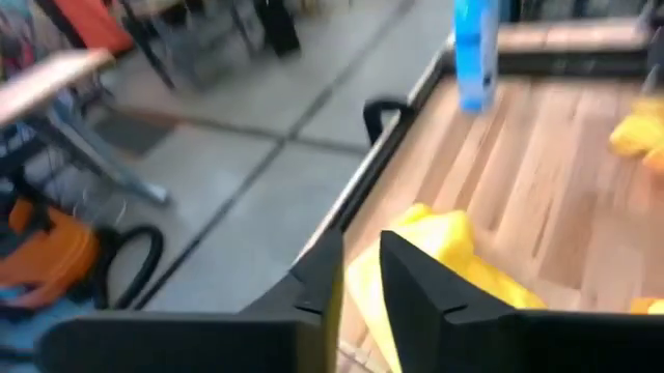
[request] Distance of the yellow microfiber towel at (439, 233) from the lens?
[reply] It's about 36.0 cm away.
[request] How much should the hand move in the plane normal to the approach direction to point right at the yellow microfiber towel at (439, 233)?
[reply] It's 10.2 cm right and 11.2 cm down.
